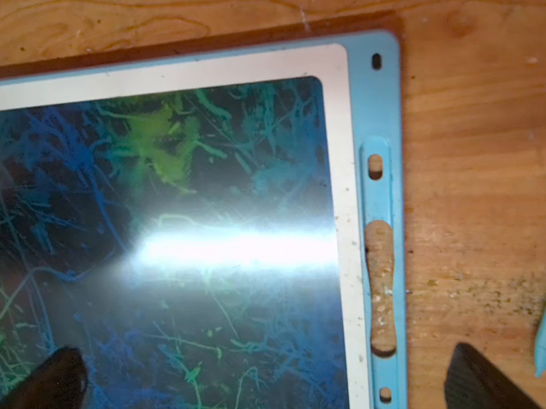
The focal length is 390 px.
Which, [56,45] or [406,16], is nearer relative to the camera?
[406,16]

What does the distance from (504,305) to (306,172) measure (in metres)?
0.088

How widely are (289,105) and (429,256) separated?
75 millimetres

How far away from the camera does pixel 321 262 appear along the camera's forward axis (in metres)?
0.154

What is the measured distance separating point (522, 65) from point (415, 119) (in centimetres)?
3.4

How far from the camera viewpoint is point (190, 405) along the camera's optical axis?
20.2cm

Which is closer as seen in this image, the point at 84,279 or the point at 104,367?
the point at 84,279

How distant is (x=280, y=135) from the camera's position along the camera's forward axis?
13.4 cm

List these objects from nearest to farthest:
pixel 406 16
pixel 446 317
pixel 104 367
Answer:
pixel 406 16
pixel 446 317
pixel 104 367

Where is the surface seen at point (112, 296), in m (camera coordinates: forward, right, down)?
(0.181, -0.073, 0.038)

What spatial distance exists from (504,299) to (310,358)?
80mm

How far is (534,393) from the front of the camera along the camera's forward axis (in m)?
0.167

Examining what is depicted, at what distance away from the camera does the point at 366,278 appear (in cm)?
15.4

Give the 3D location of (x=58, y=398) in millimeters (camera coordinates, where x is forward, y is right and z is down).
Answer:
(90, -47, 39)

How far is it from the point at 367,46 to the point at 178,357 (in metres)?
0.152

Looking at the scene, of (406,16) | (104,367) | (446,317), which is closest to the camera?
(406,16)

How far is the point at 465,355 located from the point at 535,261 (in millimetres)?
70

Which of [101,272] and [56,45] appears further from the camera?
[101,272]

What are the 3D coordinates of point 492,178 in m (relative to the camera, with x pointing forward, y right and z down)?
(0.132, 0.074, -0.009)

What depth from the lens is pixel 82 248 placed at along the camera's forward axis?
0.172 meters

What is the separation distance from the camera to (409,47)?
119mm

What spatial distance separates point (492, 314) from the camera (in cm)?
15.4

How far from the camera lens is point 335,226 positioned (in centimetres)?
14.6
